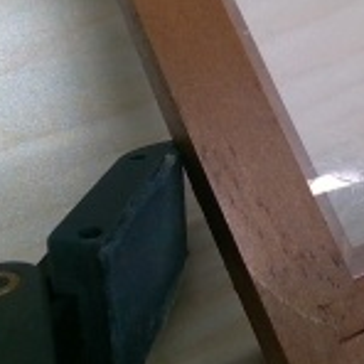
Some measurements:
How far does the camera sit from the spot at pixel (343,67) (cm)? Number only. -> 15.2
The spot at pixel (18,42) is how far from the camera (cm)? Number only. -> 12.8
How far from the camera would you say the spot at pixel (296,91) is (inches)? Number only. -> 5.7
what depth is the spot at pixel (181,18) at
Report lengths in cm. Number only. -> 10.2
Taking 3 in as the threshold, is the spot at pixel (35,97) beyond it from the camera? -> yes
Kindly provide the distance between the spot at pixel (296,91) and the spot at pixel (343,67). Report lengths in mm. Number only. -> 19
